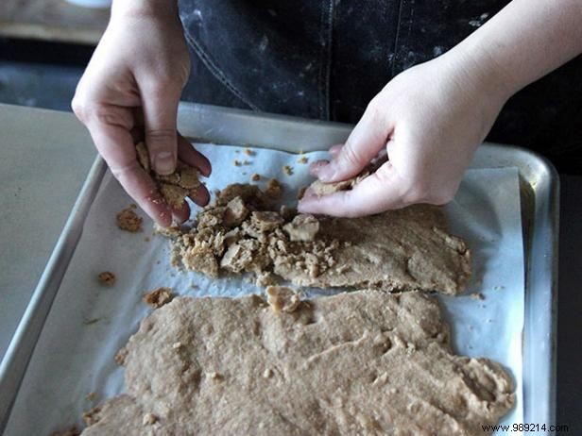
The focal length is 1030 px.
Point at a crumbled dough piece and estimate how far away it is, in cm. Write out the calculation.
Position in the image: (324, 245)
Edge pixels: (171, 237), (469, 259)
Size in the image = sqrt((469 - 171)^2 + (259 - 237)^2) = 299 px
Physical size ≈ 24.0 cm
Distance = focal length * physical size / size in the image = 1030 * 24.0 / 299 = 82.7 cm
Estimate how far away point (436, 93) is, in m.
0.734
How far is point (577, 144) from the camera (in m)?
0.923
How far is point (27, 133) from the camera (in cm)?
96.7
